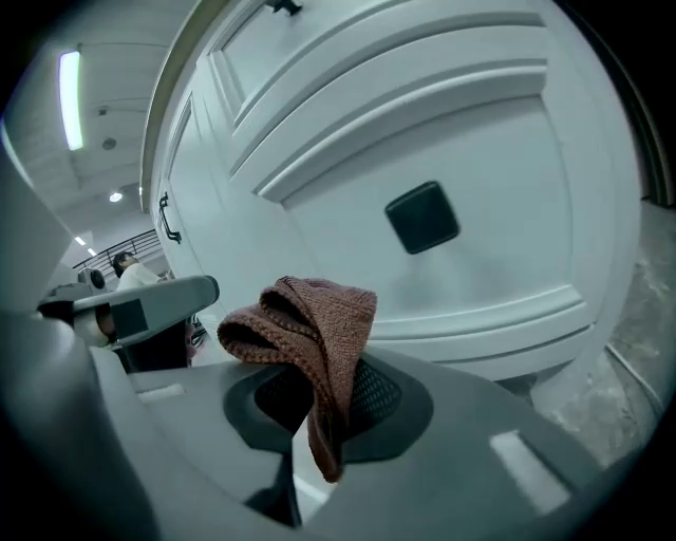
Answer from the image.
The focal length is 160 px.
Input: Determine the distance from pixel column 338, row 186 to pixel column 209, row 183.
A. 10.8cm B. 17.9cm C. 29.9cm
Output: B
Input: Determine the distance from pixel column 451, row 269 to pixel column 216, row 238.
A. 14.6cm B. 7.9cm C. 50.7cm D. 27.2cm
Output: D
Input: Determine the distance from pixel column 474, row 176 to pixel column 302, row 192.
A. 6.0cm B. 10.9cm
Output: B
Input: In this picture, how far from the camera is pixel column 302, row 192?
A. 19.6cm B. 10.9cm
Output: B
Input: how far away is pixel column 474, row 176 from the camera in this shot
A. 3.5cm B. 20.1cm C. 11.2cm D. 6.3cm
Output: D
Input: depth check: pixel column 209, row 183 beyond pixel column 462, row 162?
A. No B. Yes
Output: B
